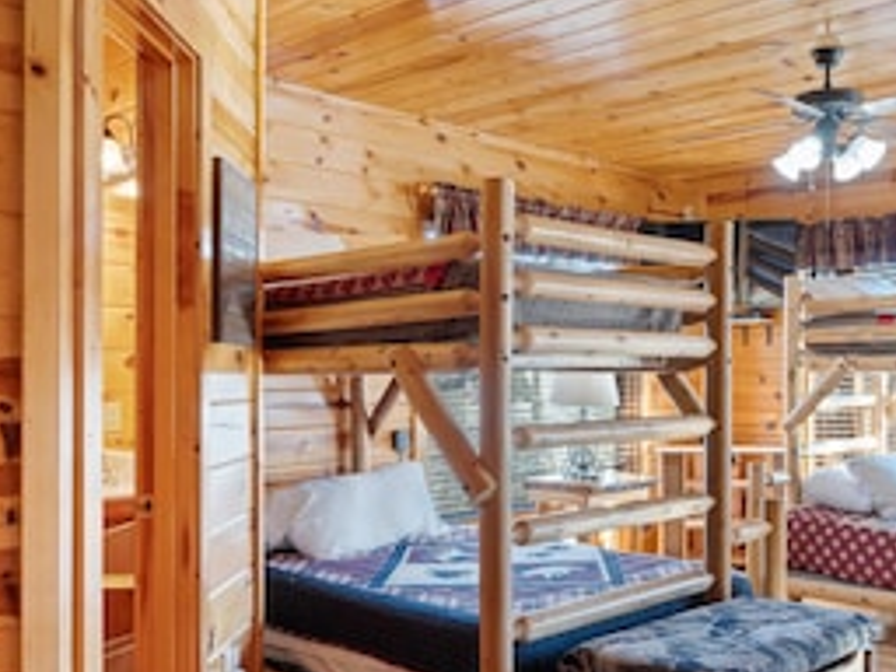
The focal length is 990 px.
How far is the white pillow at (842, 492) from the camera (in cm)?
493.8
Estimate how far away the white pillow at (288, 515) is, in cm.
395.5
